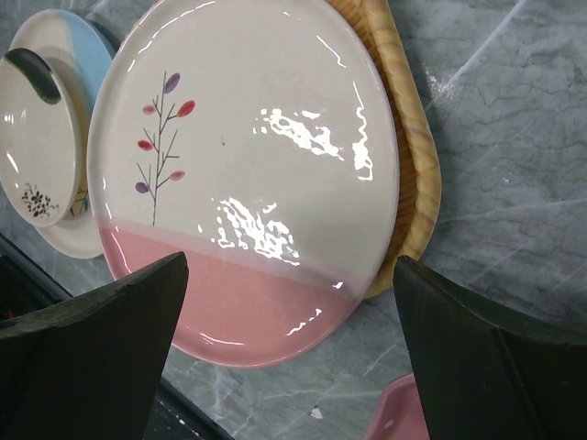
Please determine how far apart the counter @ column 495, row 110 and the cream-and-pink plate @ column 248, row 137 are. 0.117m
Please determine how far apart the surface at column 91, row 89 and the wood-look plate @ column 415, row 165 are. 0.264m
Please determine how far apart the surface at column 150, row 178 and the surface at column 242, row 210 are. 0.073m
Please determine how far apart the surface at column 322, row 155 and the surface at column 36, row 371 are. 0.131m
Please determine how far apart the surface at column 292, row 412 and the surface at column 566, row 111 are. 0.232m
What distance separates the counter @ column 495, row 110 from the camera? 0.157m
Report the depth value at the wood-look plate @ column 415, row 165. 0.153m
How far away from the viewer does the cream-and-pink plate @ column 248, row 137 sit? 0.188m
